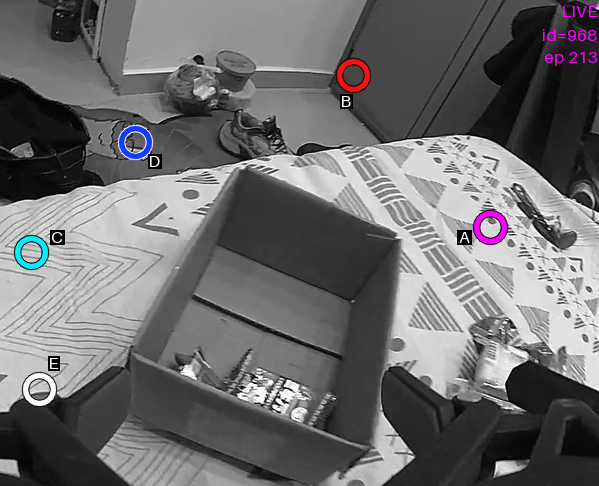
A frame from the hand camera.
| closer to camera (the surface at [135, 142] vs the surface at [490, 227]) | The surface at [490, 227]. |
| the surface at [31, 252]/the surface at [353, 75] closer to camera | The surface at [31, 252]. |
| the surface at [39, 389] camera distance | 0.27 metres. |
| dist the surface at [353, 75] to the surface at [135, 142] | 1.01 metres. |
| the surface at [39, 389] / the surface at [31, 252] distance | 0.13 metres. |
